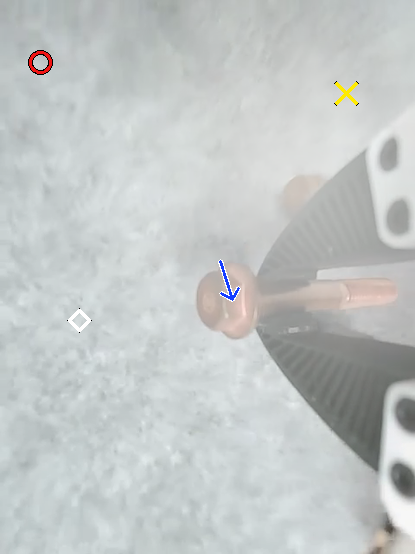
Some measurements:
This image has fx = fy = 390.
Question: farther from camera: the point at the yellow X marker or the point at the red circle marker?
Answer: My answer is the point at the yellow X marker.

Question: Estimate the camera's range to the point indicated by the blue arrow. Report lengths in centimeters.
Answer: About 11.4 centimeters.

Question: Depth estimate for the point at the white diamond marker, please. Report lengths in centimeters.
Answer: About 12.9 centimeters.

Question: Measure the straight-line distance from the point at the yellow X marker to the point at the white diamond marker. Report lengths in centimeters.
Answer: approx 14.4 centimeters

